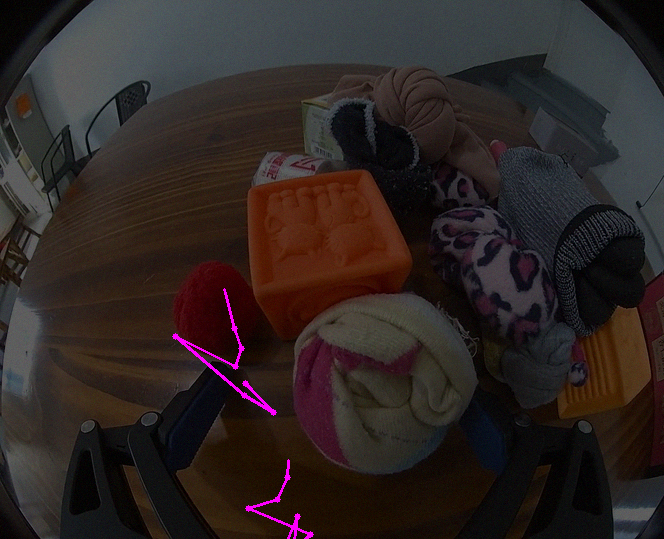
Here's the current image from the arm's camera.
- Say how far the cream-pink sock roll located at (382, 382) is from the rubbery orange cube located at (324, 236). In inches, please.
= 2.1
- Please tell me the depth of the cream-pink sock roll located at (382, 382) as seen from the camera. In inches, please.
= 2.7
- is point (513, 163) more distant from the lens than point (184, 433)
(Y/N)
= Y
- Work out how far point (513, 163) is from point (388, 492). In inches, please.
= 6.6
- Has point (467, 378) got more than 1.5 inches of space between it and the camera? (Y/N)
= Y
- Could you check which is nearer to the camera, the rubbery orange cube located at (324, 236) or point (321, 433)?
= point (321, 433)
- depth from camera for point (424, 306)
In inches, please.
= 2.9
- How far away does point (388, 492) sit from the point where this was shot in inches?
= 3.4
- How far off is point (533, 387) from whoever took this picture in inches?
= 3.4
